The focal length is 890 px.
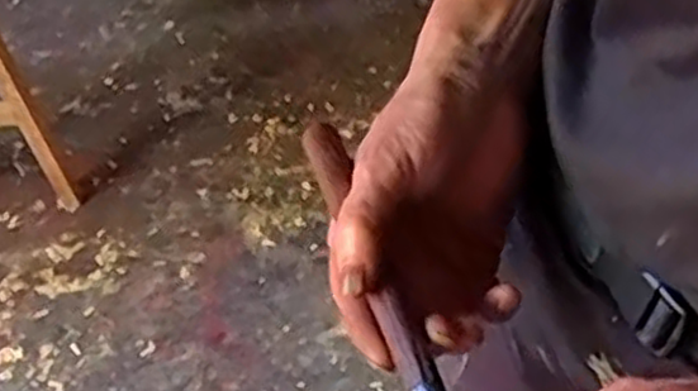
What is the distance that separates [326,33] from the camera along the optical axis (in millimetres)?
2202

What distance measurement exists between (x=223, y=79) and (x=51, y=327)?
76.0 centimetres

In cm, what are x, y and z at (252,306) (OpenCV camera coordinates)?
(-17.7, 20.6, 162.4)

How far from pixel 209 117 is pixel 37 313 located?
61.5 centimetres

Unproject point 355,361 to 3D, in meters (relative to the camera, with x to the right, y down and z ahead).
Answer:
(0.011, 0.290, 1.535)

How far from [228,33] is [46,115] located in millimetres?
499

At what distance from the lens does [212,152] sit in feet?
6.249

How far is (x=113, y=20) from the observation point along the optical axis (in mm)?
2243

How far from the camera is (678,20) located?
315 mm

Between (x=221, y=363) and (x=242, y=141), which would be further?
(x=242, y=141)

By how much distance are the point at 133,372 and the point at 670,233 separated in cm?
131.2

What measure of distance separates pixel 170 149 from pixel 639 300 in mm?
1633

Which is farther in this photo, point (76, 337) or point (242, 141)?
point (242, 141)

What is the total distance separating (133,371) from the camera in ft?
4.935

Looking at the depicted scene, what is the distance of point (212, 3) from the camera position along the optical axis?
7.557ft

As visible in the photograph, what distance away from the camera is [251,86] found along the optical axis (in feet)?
6.832

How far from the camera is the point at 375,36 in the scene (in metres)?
2.246

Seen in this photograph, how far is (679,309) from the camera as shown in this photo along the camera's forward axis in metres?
0.346

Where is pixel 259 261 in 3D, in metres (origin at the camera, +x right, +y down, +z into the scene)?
(-0.172, 0.128, 1.701)

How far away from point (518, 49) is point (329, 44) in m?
1.769
